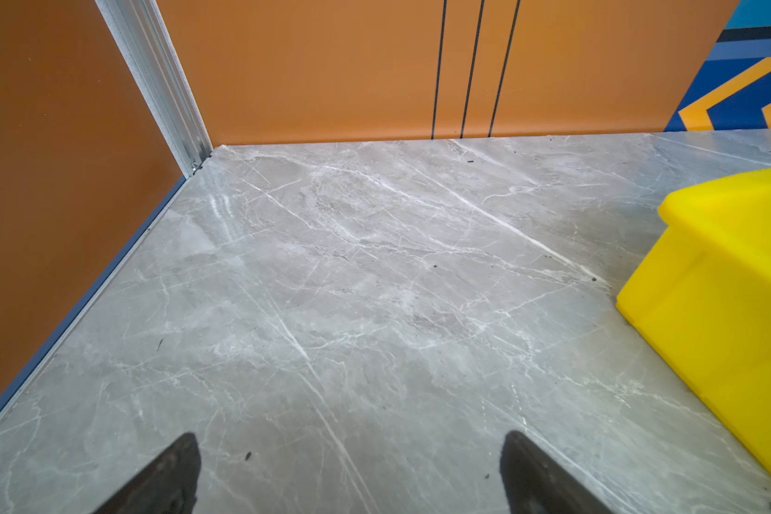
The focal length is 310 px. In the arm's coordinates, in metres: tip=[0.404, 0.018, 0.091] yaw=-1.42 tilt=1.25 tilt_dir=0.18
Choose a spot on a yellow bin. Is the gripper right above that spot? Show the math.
Yellow bin: pixel (713, 297)
Where the gripper would land: (364, 508)
Offset right in the image ≈ 0.170 m
Offset up in the image ≈ 0.063 m
Image right, in the arm's axes = (cos(yaw), sin(yaw)) = (cos(-1.42), sin(-1.42)) = (0.150, -0.989)
Image up, in the arm's axes = (-sin(yaw), cos(yaw)) = (0.989, 0.150)
Move = offset right × image right + offset up × image up = 0.170 × (0.150, -0.989) + 0.063 × (0.989, 0.150) = (0.088, -0.159) m
Goal = tip + move = (0.404, 0.018) + (0.088, -0.159) = (0.492, -0.141) m
Distance to move = √(0.088² + (-0.159)²) = 0.182 m
Lined up (within 0.02 m)? 0.182 ≥ 0.02, so no
